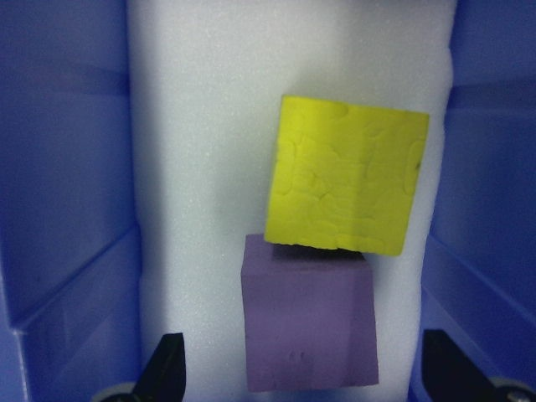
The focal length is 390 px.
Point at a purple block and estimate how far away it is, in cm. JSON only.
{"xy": [307, 296], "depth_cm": 17.0}
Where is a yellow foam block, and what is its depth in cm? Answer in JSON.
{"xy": [348, 159], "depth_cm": 15.6}
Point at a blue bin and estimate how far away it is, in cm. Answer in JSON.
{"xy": [71, 260], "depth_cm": 15.8}
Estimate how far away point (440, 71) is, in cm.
20.5
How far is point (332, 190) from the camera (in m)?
0.160
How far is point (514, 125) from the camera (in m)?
0.156
